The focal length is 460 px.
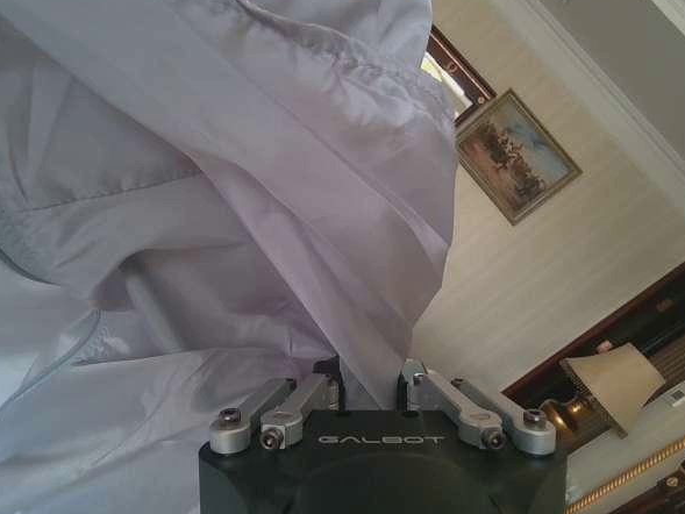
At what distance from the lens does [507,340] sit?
139.95 inches

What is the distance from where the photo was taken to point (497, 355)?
141.01 inches

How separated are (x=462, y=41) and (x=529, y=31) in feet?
1.557

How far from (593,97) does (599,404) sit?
7.407 ft

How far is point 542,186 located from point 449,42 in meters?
1.268

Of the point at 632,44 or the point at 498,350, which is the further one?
the point at 498,350

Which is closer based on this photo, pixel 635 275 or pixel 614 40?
pixel 614 40

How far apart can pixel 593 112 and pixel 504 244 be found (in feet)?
3.699

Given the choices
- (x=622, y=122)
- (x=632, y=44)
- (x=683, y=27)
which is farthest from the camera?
(x=622, y=122)

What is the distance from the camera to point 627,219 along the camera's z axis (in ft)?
10.783

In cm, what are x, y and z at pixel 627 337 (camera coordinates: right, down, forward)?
(203.5, 57.9, 321.1)

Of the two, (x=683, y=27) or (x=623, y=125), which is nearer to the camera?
(x=683, y=27)

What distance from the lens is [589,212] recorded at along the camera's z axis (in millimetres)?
3336

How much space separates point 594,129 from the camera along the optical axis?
3.273 metres

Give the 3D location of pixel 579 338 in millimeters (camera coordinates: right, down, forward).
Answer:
(1785, 619, 3391)

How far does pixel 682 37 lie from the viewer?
7.560 feet

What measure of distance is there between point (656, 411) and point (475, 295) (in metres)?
1.545

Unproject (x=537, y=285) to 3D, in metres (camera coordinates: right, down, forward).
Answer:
(1.493, 0.220, 3.465)

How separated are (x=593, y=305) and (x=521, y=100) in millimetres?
1620

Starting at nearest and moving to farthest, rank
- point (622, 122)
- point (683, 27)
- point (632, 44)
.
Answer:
point (683, 27) → point (632, 44) → point (622, 122)

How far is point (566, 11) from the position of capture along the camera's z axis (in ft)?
9.834

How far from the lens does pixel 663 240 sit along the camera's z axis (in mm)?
3249

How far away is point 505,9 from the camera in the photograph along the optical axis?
130.42 inches
